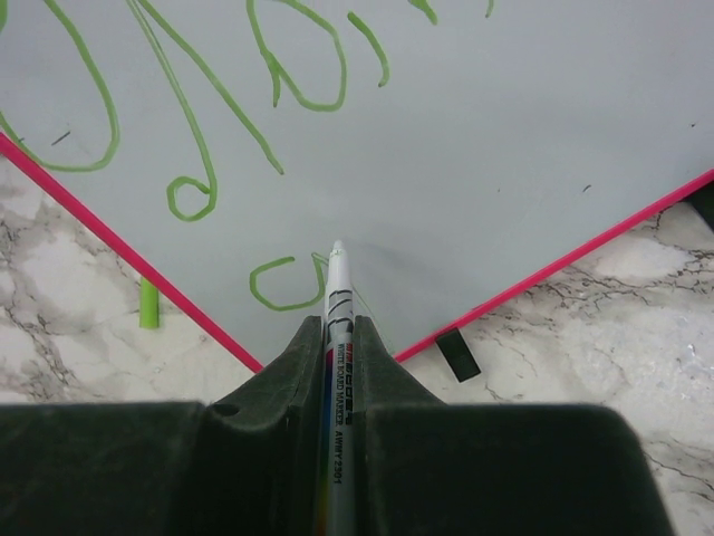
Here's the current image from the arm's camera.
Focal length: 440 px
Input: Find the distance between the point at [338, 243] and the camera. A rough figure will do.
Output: About 18 centimeters.
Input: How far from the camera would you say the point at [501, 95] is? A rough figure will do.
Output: About 18 centimeters.
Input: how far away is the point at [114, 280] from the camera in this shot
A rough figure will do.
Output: About 34 centimeters.
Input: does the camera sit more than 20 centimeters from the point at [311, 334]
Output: No.
